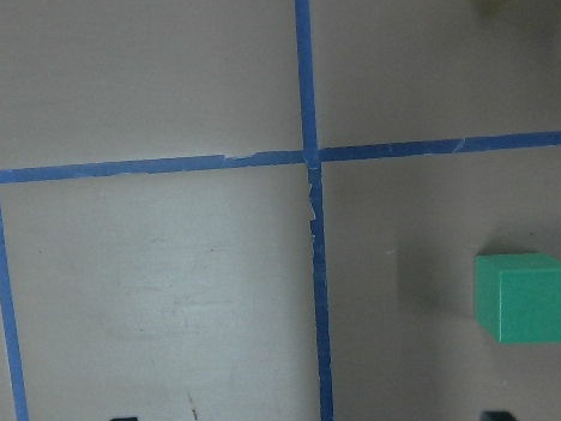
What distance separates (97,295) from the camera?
0.417 metres

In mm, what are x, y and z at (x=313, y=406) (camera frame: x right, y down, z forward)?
(25, 151, 425)

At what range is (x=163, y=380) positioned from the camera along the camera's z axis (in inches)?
16.74

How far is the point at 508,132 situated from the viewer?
0.397 meters

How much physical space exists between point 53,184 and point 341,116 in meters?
0.216

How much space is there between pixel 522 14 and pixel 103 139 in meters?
0.304

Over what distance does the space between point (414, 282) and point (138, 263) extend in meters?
0.205

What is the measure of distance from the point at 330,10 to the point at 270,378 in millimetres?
272

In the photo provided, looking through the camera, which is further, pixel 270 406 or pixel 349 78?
pixel 270 406

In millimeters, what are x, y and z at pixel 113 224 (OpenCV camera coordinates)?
(-125, 11, 410)

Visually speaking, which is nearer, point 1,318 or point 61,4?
point 61,4

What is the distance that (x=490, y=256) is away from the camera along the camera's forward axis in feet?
1.319

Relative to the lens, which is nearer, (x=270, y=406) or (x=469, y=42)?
(x=469, y=42)

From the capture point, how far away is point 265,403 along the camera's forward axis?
16.77 inches

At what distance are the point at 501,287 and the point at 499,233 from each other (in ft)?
0.192

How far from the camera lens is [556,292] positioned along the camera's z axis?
0.359 meters

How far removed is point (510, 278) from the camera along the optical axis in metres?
0.359

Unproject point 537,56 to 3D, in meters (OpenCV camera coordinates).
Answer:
(0.176, -0.105, 0.390)

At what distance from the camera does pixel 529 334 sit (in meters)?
0.363

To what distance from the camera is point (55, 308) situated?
1.375 ft

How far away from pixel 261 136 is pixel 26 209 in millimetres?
184
